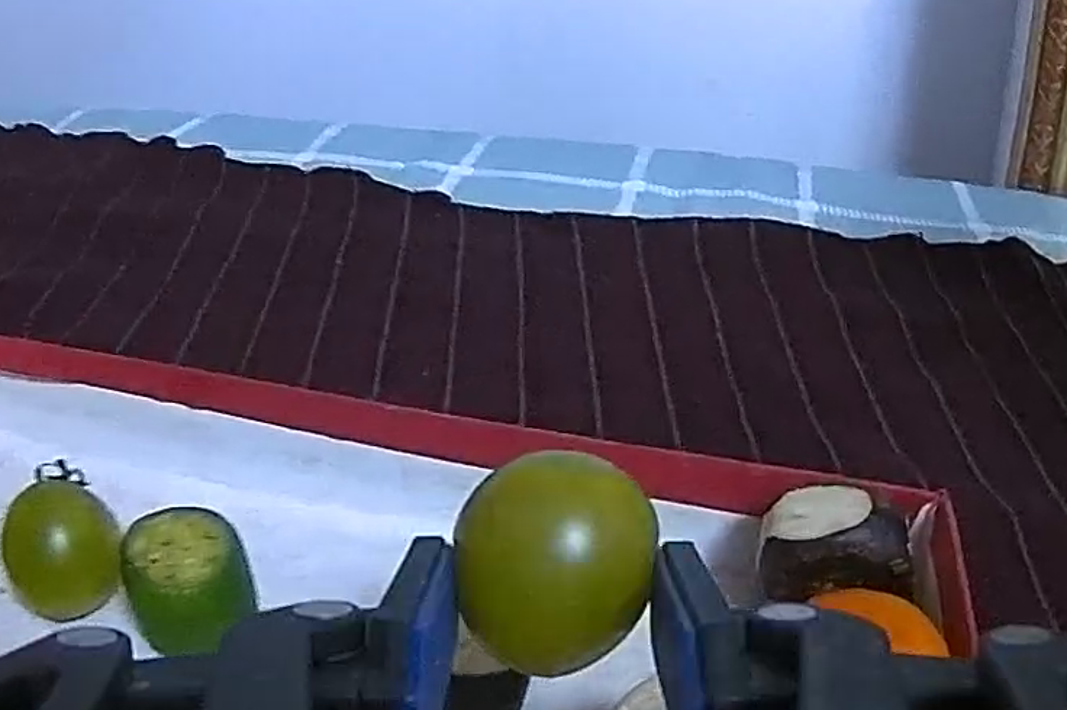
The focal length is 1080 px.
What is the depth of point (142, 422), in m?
0.30
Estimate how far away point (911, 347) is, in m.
0.40
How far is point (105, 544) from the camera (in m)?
0.24
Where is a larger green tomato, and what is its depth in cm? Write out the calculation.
Location: (555, 558)
Endpoints: (555, 451), (555, 677)
Span in pixels = 677 - 451 = 226 px
Actual span: about 3.0 cm
Distance from the camera = focal length * actual span / span in pixels = 1080 * 3.0 / 226 = 14.3 cm
